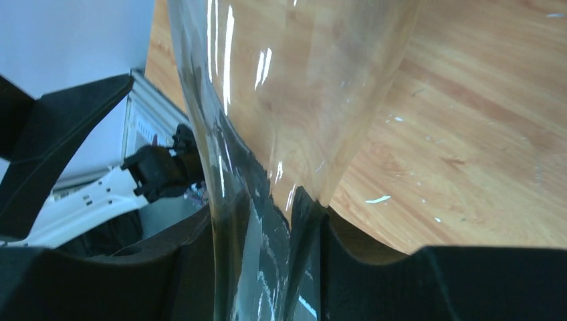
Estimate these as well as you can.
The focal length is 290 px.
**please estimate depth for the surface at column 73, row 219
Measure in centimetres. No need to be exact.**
40 centimetres

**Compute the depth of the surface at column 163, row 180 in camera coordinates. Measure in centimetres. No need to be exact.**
45 centimetres

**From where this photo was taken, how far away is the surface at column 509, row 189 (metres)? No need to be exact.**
0.29 metres

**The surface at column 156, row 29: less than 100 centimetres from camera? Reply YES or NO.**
YES

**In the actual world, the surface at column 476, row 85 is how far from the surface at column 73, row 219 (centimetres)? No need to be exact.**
53 centimetres

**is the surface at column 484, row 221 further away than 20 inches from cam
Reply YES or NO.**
NO

